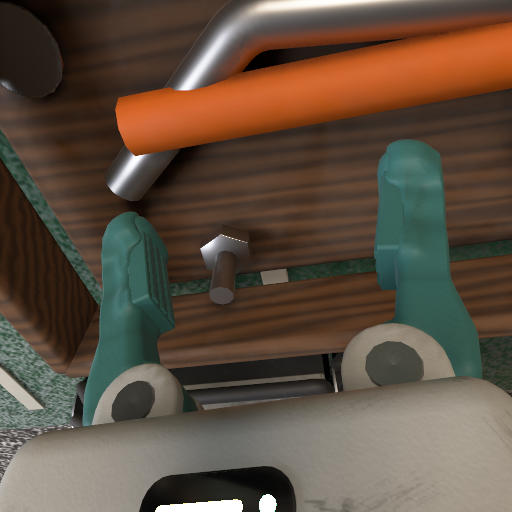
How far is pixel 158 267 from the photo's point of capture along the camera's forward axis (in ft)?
0.372

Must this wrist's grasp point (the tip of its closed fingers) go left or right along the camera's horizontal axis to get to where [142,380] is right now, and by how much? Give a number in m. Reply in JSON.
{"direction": "left", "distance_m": 0.026}

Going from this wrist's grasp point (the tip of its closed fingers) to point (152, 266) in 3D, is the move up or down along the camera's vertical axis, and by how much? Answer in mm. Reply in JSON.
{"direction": "down", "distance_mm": 20}

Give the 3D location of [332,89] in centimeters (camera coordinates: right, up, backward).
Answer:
(5.0, 10.9, -24.2)

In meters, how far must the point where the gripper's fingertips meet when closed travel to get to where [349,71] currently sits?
0.166

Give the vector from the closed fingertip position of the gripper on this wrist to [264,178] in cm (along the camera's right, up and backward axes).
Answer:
(0.6, 5.4, -21.4)

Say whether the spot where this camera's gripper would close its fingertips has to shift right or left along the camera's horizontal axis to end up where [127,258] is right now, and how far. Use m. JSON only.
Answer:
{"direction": "left", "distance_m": 0.040}

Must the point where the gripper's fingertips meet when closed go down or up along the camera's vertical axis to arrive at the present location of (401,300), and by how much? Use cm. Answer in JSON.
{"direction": "down", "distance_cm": 2.6}

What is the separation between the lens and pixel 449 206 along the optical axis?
35.1 centimetres

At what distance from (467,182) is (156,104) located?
0.902 ft

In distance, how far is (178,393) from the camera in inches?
2.89

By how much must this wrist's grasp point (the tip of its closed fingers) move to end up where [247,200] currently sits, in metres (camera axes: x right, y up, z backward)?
(-0.010, 0.036, -0.229)

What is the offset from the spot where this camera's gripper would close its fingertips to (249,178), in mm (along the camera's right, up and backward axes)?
(-8, 54, -215)

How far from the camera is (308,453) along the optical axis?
0.044 m

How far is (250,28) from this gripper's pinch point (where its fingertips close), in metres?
0.167

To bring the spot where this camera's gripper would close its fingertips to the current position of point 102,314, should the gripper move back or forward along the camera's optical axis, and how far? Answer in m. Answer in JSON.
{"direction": "back", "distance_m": 0.025}

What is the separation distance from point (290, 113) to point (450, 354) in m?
0.220

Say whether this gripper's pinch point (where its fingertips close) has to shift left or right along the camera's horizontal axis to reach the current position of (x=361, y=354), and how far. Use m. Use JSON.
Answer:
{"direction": "right", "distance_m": 0.017}

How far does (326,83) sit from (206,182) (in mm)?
142

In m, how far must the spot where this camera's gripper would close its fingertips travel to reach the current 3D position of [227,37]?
0.168
